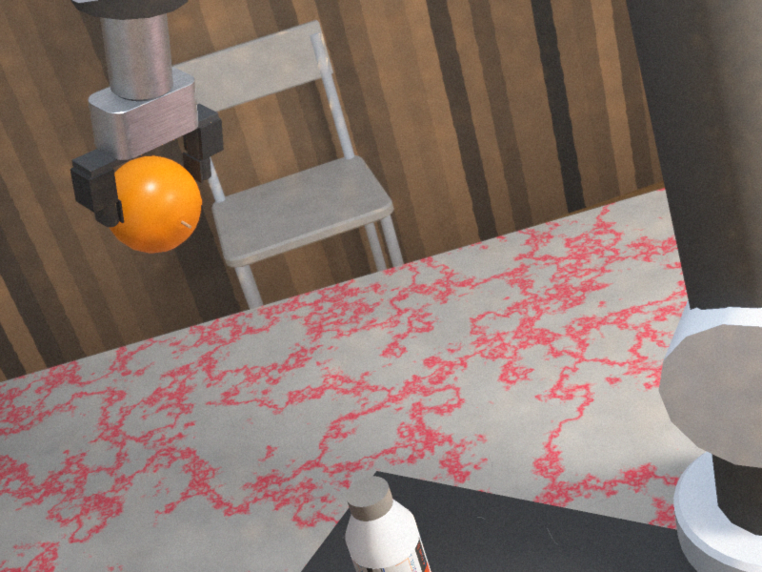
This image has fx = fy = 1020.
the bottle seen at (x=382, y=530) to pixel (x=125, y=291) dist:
244 cm.
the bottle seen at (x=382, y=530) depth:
68 cm.
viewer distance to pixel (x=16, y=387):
118 cm.
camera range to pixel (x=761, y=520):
67 cm.
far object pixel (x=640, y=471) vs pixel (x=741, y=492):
Pixel (x=640, y=471).
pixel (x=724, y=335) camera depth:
58 cm.
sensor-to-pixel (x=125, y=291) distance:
300 cm.
